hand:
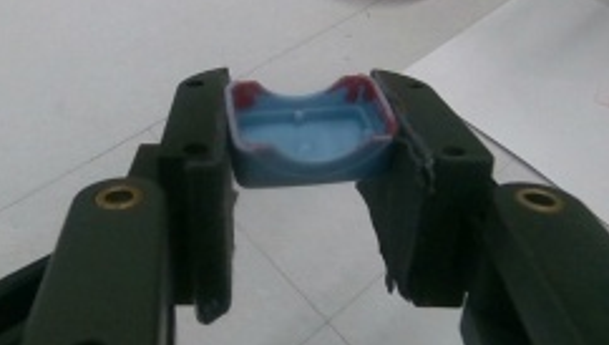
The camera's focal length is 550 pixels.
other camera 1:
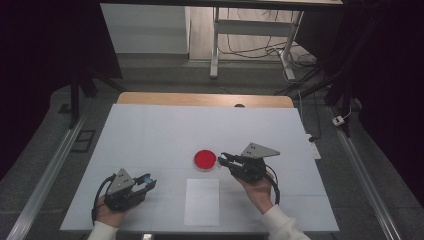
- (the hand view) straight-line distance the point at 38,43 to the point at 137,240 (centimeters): 18
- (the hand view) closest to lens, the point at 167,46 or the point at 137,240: point at 137,240
